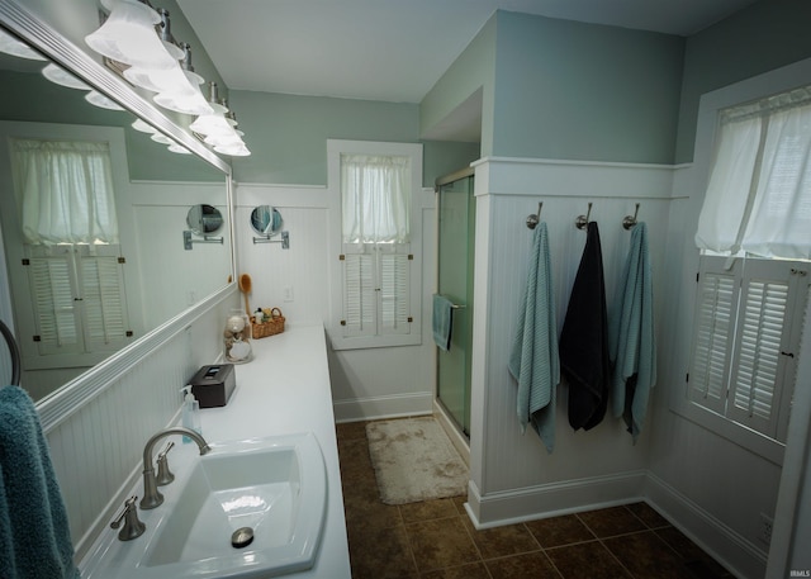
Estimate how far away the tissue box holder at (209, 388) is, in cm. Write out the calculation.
Endpoints: (189, 383), (235, 383)
True size ~ 19.7 cm
Apparent size = 235 - 189 = 46 px
Focal length ~ 380 px
Distance from the camera = focal length * true size / apparent size = 380 * 19.7 / 46 = 162.7 cm
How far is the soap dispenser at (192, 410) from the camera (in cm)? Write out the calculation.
Endpoints: (188, 384), (190, 442)
True size ~ 20.3 cm
Apparent size = sqrt((190 - 188)**2 + (442 - 384)**2) = 58 px
Distance from the camera = focal length * true size / apparent size = 380 * 20.3 / 58 = 133.0 cm
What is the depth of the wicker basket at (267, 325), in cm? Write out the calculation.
Endpoints: (249, 320), (285, 320)
True size ~ 25.1 cm
Apparent size = 285 - 249 = 36 px
Distance from the camera = focal length * true size / apparent size = 380 * 25.1 / 36 = 264.9 cm
